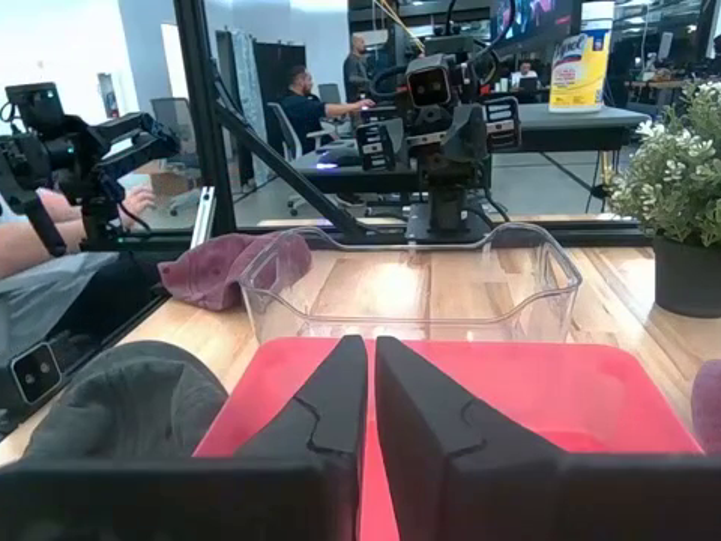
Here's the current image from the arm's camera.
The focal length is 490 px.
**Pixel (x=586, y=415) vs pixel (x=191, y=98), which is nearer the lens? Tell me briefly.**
Pixel (x=586, y=415).

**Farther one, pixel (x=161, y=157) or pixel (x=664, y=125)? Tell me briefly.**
pixel (x=161, y=157)

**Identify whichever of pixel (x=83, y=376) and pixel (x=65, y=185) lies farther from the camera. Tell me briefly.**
My answer is pixel (x=65, y=185).

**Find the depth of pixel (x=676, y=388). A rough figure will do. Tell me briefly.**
The camera is 406 mm from pixel (x=676, y=388).

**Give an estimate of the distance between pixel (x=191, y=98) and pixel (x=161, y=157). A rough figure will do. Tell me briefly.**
About 313 mm.

